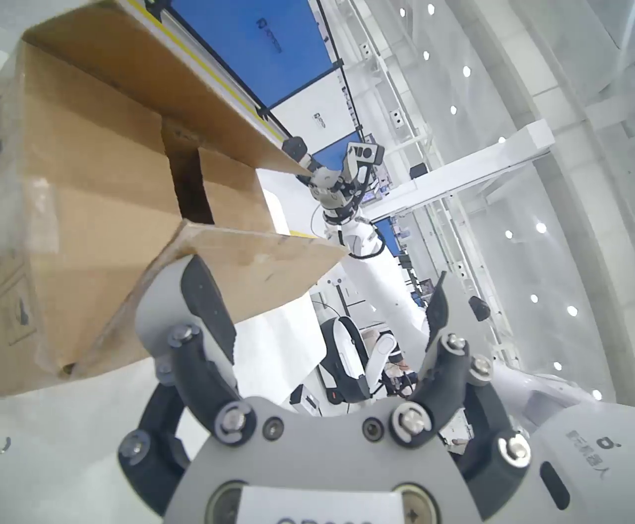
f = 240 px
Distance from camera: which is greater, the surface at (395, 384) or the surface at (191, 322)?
surface at (395, 384)
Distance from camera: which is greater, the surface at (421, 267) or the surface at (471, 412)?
surface at (421, 267)
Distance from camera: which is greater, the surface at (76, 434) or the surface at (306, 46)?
surface at (306, 46)
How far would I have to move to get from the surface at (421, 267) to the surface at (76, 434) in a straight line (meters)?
6.99
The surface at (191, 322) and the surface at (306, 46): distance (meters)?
3.10
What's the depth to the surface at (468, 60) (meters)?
4.40
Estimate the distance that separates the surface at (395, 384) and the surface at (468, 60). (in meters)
6.05
